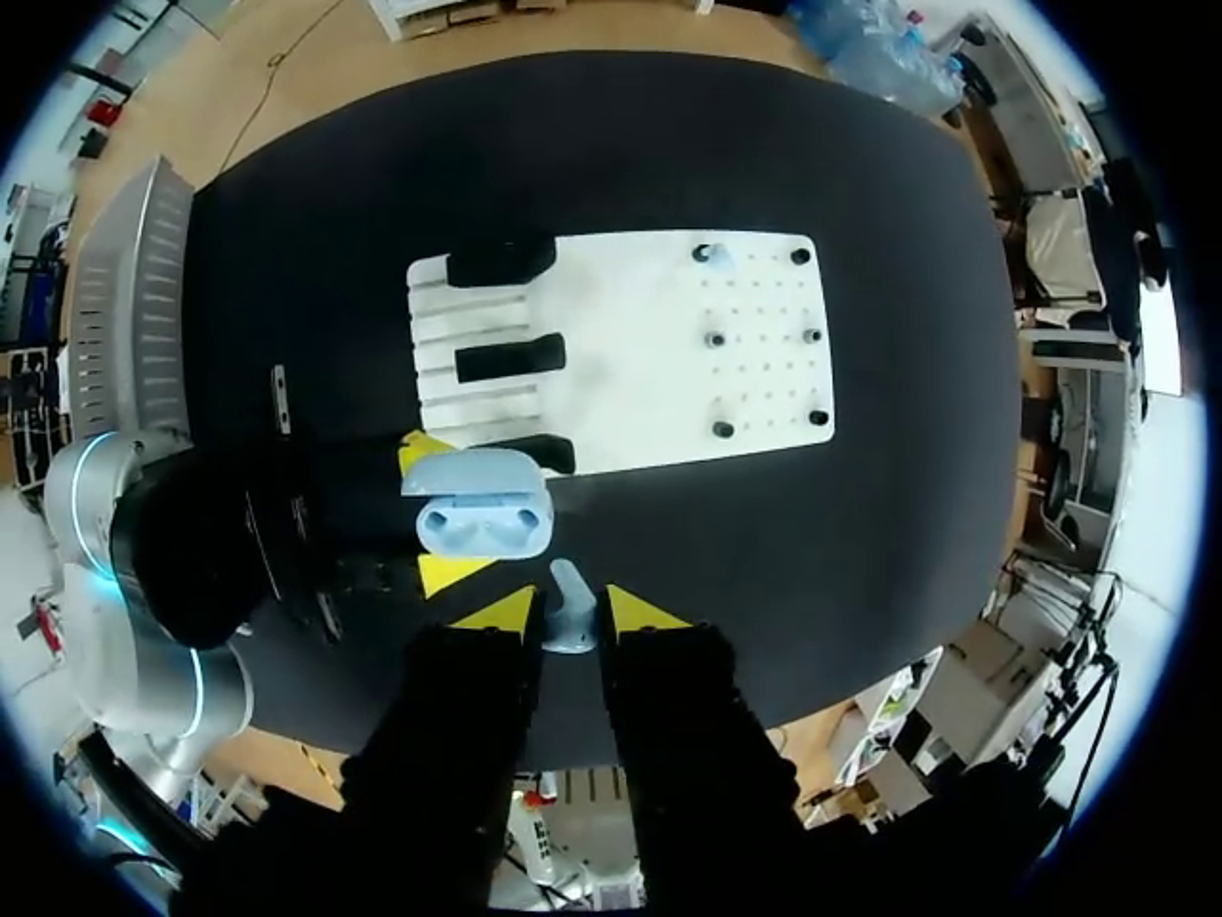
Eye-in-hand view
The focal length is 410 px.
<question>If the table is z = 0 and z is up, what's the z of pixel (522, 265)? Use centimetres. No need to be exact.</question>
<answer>Roughly 3 centimetres.</answer>
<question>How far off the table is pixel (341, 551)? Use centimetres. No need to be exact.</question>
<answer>Roughly 12 centimetres.</answer>
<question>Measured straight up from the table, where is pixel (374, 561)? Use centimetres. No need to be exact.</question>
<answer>Roughly 13 centimetres.</answer>
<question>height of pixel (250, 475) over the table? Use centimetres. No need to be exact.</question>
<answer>Roughly 14 centimetres.</answer>
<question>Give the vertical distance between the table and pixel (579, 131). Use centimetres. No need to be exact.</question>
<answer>Roughly 0 centimetres.</answer>
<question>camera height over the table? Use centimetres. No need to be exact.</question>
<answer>Roughly 26 centimetres.</answer>
